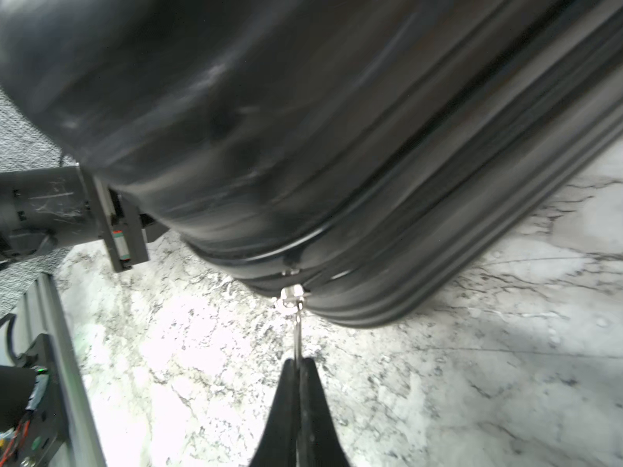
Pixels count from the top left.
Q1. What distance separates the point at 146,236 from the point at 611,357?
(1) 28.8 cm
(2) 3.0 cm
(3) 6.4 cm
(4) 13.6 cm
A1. 1

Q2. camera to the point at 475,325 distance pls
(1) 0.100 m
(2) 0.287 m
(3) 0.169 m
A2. 3

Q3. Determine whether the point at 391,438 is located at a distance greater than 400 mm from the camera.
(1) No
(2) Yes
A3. 1

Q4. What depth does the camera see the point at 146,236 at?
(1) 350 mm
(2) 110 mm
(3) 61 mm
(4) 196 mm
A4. 4

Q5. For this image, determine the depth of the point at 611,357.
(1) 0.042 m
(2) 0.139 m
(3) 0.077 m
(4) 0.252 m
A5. 2

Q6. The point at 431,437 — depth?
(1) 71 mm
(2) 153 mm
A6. 2

